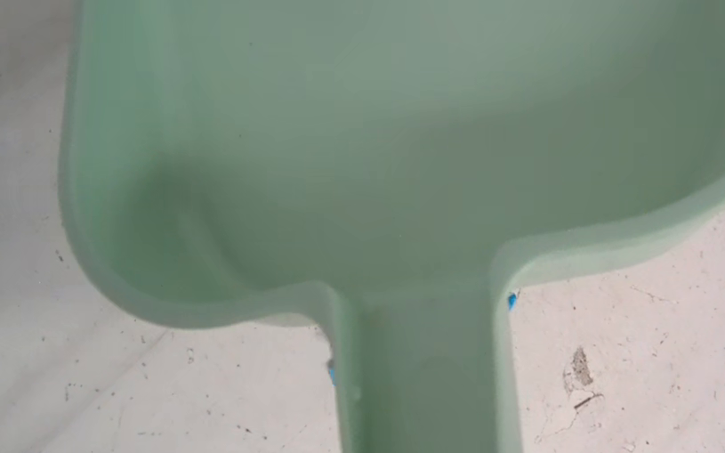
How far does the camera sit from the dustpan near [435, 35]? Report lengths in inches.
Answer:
5.6 in
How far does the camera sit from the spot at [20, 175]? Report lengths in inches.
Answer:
11.0 in
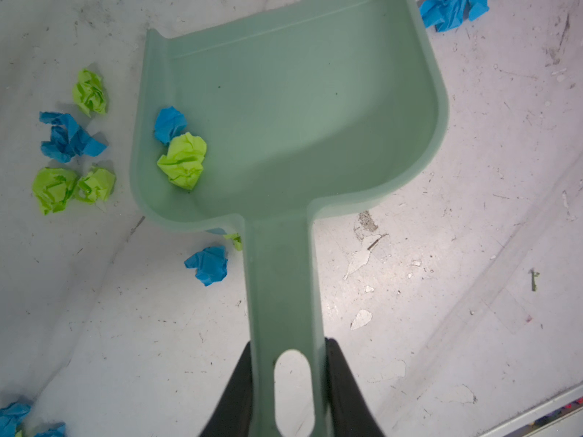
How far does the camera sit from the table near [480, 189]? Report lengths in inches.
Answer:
7.0 in
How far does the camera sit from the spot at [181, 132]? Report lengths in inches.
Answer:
5.7 in
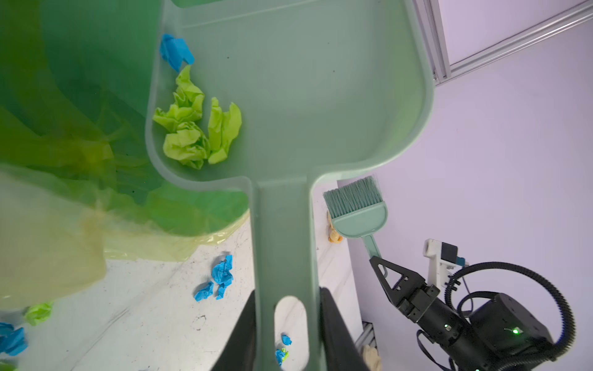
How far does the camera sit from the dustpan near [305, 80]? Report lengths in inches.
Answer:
5.4 in
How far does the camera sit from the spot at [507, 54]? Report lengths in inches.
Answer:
21.8 in
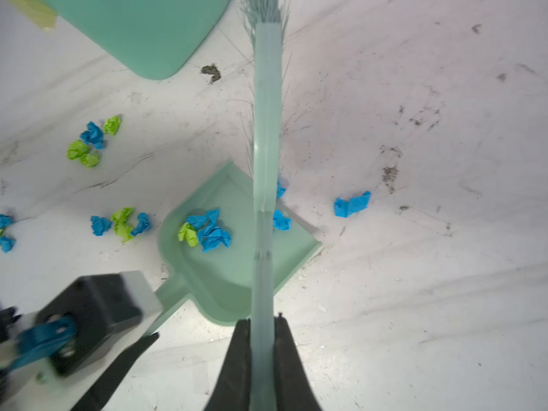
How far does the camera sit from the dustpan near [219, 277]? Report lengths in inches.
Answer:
10.4 in
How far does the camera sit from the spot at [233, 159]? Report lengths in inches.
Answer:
11.3 in
